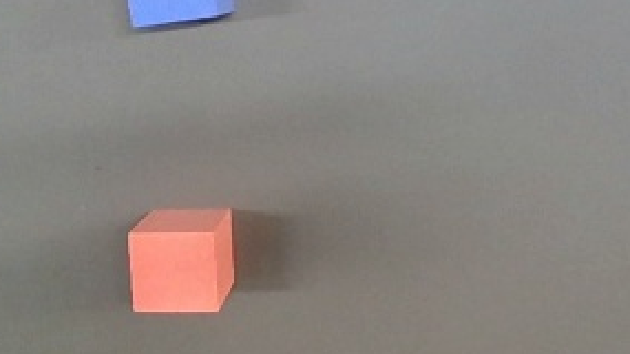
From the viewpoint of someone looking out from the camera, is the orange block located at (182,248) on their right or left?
left
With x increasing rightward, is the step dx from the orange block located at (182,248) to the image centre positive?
yes
